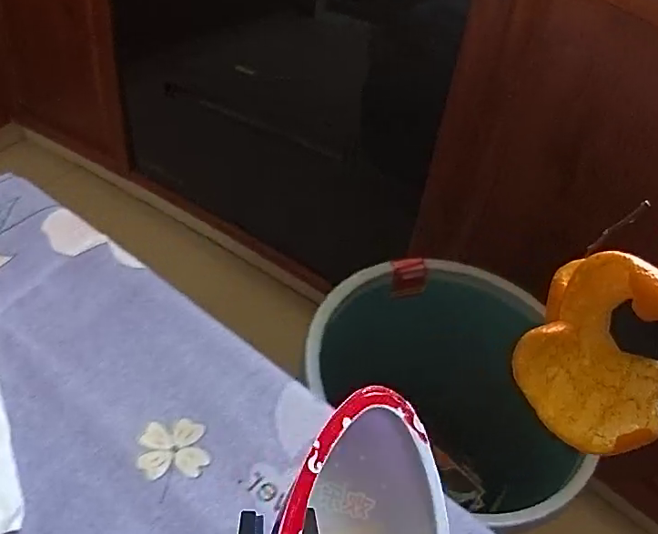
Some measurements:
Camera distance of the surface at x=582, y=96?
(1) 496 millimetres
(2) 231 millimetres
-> 1
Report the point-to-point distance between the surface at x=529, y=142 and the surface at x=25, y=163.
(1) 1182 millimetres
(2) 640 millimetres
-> 1
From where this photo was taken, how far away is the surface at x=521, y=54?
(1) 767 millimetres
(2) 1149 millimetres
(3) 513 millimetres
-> 3
